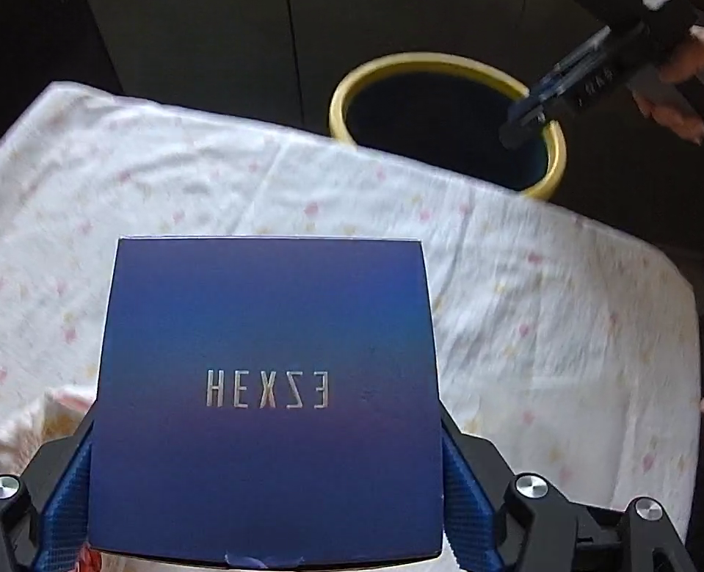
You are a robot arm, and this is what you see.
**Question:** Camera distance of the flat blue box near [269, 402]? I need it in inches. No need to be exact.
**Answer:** Roughly 4 in.

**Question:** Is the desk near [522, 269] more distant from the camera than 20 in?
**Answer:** no

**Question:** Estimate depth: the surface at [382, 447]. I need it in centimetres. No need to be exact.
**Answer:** Somewhere near 9 cm.

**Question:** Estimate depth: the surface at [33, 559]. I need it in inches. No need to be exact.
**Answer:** 2 in.

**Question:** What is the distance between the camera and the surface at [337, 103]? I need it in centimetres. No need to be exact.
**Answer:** About 42 cm from the camera.

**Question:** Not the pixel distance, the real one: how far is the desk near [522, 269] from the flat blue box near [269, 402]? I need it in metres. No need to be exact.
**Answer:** I get 0.22 m.

